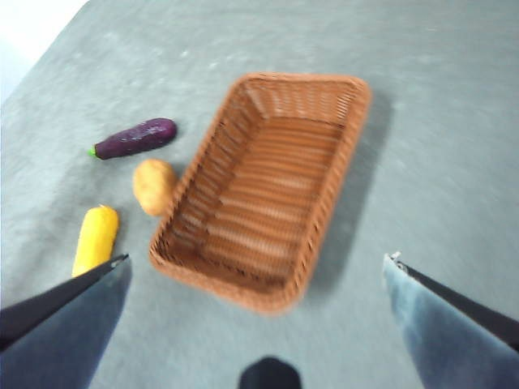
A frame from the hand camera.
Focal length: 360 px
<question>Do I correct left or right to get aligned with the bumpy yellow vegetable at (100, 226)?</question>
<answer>left</answer>
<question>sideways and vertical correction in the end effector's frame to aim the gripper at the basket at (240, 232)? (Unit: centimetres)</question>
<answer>left by 3.1; down by 14.0</answer>
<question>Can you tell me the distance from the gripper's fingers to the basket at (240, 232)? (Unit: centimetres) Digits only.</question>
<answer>32.7</answer>
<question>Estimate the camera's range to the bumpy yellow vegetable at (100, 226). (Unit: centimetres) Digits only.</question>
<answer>49.9</answer>
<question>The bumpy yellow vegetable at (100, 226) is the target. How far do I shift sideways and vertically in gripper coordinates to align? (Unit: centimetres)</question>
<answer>left by 22.5; down by 15.0</answer>
